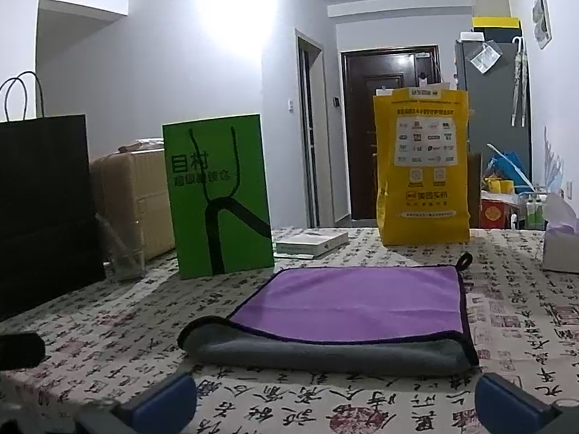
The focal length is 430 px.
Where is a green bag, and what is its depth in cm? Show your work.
Pixel: (216, 172)
Opposite edges: (210, 119), (226, 272)
Apparent size = sqrt((226 - 210)**2 + (272 - 119)**2) = 154 px
Real size ~ 26.5 cm
Distance = focal length * real size / apparent size = 430 * 26.5 / 154 = 74.0 cm
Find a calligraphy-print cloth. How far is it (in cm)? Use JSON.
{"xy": [564, 336], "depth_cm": 41.4}
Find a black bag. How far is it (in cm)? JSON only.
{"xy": [21, 177], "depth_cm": 55.3}
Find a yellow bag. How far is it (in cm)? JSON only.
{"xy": [421, 126], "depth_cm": 74.7}
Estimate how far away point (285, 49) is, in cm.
337.2
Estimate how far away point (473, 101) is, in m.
3.07
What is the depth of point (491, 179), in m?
2.68
